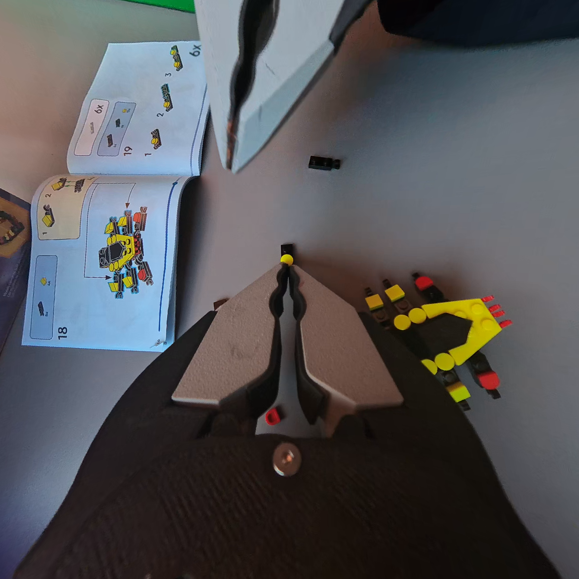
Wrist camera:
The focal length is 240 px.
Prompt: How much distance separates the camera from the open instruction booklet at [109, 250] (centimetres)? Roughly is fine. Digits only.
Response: 15

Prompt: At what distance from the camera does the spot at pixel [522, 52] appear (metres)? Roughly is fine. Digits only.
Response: 0.19

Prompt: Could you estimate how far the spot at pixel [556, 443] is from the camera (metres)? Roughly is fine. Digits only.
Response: 0.13

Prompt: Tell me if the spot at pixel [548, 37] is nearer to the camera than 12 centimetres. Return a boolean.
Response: false

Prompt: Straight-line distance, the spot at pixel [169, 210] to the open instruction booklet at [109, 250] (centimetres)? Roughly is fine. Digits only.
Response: 5

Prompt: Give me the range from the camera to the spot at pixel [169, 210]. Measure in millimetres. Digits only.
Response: 152

